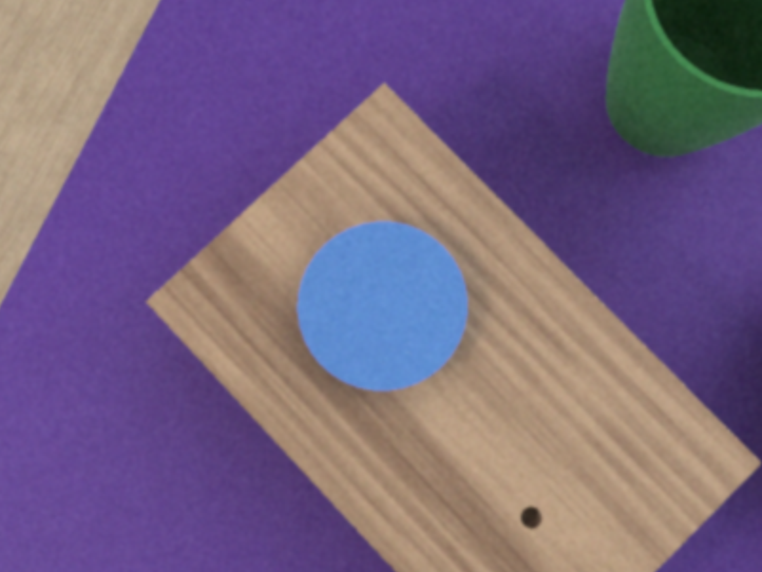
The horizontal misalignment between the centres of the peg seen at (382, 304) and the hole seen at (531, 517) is 81 millimeters.
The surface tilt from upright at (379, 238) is 90°.
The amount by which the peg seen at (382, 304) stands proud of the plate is 8 millimeters.
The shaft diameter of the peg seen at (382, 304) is 53 millimeters.
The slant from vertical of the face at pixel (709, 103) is 2°.
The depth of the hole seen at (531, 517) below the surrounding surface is 10 millimeters.
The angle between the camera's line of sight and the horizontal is 82°.
